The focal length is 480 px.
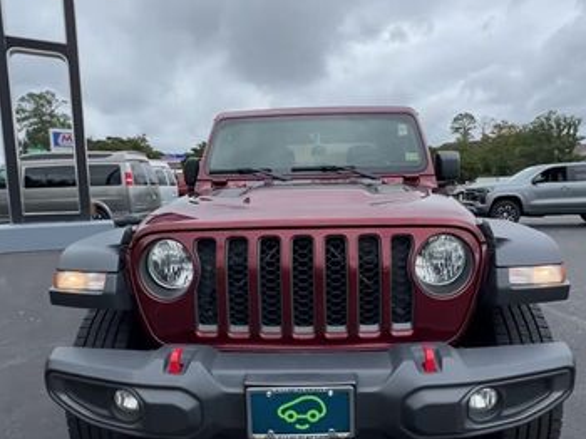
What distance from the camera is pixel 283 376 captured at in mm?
1576

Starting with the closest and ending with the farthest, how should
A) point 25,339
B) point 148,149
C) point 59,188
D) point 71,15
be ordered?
point 25,339, point 71,15, point 59,188, point 148,149

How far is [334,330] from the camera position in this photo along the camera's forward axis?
1.80 metres

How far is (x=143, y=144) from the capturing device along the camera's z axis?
61.3m

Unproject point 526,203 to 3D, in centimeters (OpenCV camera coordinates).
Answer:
(583, -38, 1154)

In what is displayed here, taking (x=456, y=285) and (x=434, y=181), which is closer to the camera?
(x=456, y=285)

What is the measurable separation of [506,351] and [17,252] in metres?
9.06

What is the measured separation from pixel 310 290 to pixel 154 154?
59828 mm

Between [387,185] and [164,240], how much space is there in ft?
4.29

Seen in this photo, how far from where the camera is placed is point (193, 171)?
10.7 ft

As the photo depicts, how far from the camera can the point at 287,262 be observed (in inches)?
68.8

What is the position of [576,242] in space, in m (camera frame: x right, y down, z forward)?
(5.67, 0.46, 9.16)

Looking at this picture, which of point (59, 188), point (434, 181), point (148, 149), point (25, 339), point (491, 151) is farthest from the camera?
point (148, 149)

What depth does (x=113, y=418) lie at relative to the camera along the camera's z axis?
67.6 inches

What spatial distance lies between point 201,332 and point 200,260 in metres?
0.28

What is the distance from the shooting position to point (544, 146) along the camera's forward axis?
146 feet

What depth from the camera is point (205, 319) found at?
1.87 m

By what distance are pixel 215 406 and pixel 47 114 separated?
4862 centimetres

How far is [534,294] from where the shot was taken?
1.73m

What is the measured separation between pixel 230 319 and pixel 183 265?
273 mm

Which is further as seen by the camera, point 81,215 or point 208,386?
point 81,215

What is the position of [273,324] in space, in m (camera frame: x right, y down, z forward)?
(-0.07, 0.41, 1.83)

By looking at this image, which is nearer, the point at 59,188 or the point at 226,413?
the point at 226,413
